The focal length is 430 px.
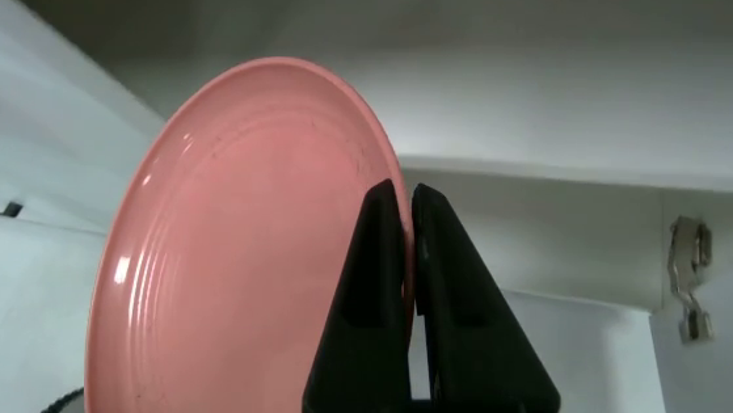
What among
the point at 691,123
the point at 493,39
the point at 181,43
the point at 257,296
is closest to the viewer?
the point at 257,296

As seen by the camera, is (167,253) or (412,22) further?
(412,22)

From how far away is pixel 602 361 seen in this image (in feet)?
1.740

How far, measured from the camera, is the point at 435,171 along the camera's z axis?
0.249 m

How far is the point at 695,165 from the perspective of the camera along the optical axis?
8.11 inches

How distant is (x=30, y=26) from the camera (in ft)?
0.678

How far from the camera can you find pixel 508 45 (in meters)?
0.267

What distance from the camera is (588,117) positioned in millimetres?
232

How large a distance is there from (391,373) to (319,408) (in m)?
0.013

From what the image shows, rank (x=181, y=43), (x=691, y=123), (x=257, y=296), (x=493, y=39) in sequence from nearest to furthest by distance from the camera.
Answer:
(x=257, y=296) < (x=691, y=123) < (x=493, y=39) < (x=181, y=43)

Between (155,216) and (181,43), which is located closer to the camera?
(155,216)

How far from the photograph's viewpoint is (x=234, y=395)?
157mm

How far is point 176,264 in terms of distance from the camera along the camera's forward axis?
7.22 inches

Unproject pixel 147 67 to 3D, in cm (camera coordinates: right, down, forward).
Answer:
(-19.1, -12.1, 36.9)

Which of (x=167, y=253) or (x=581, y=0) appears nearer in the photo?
(x=167, y=253)

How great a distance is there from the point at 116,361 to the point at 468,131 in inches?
8.32

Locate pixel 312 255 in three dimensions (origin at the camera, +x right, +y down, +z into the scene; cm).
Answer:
(-1.9, 1.7, 14.8)

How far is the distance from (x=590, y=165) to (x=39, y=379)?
3.243 ft

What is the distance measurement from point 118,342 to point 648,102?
0.940ft

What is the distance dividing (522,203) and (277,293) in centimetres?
42.0

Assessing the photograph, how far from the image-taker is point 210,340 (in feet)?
0.554

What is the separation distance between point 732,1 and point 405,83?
191 millimetres

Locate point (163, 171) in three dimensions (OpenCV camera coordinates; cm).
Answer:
(-8.8, -1.5, 18.4)
